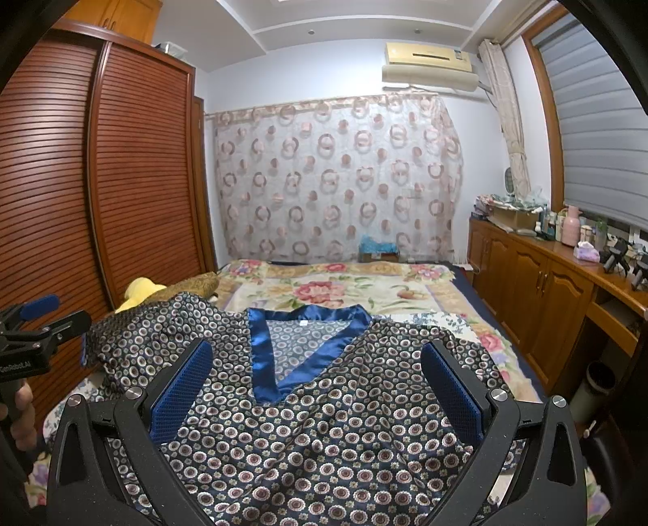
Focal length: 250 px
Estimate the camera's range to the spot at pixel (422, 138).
1793 millimetres

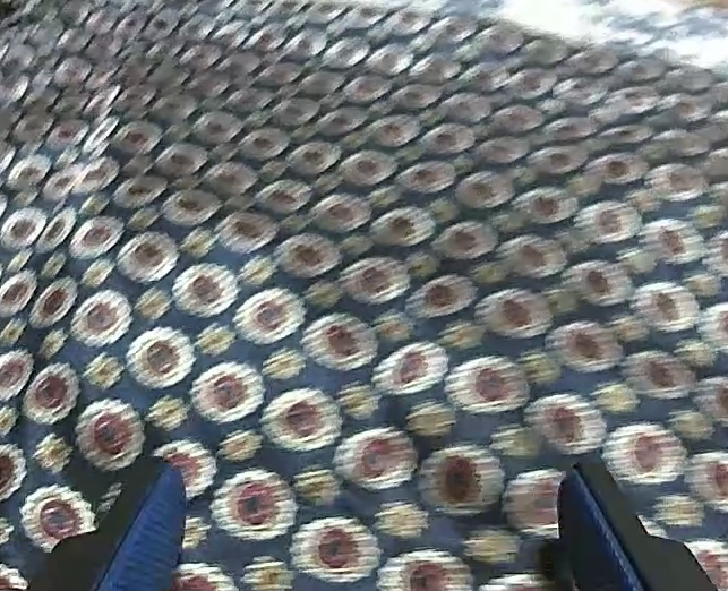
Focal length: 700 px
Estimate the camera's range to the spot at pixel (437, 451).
145 millimetres

